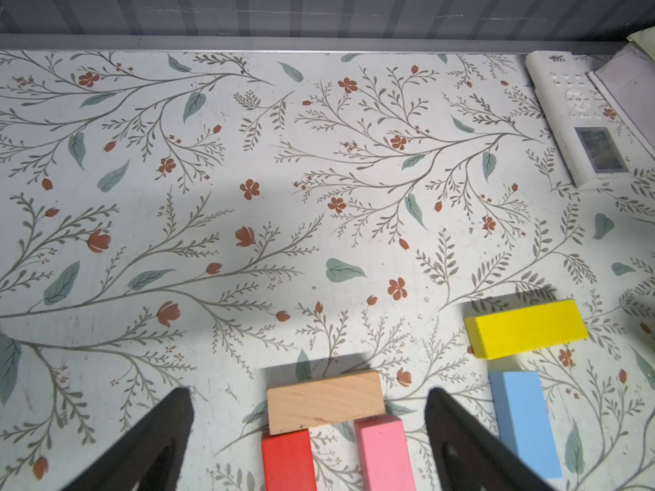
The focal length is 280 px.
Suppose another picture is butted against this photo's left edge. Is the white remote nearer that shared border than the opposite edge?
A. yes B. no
B

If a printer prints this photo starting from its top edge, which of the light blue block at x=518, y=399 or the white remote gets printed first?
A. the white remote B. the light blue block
A

